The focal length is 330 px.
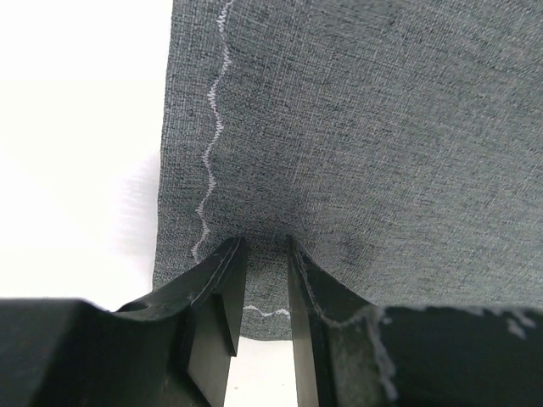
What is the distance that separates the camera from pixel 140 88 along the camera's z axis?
0.11 meters

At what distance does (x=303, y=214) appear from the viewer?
0.15 meters

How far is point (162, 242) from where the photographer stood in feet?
0.47

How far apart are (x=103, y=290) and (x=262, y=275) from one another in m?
0.08

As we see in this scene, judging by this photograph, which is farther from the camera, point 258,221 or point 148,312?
point 258,221

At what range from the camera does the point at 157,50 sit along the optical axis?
0.357 feet

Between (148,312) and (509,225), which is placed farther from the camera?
(509,225)

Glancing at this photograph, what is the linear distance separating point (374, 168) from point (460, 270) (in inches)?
3.23

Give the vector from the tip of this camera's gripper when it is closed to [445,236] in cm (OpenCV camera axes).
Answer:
(8.8, -0.2, 1.2)

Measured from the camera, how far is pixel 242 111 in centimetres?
12.2

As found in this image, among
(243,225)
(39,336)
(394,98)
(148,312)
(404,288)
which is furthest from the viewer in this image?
(404,288)

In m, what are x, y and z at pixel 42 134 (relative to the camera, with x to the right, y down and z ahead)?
(-0.084, -0.026, 0.118)

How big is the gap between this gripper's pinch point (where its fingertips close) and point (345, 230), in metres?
0.04

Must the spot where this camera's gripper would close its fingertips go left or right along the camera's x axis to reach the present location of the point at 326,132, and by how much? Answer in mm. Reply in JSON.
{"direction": "right", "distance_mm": 24}

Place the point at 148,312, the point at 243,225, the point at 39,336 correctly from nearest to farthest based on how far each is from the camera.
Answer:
the point at 39,336 → the point at 148,312 → the point at 243,225

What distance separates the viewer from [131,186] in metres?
0.13

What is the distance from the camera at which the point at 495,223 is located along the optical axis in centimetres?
16.0

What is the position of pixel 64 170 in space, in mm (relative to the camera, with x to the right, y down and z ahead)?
(-80, -14, 126)

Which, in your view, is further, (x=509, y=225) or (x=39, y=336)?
(x=509, y=225)

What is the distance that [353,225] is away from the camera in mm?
153

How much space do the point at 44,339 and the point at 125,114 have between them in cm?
10.2

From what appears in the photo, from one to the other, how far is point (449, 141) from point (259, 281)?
10.5cm

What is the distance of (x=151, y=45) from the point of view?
108mm

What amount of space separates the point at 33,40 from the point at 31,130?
3.0 centimetres

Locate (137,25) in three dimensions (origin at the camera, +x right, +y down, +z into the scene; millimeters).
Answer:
(-44, -58, 105)

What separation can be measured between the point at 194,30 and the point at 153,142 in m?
0.04

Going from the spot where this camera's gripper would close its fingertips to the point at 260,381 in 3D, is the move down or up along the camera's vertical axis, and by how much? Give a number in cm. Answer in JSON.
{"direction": "down", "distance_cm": 9.2}
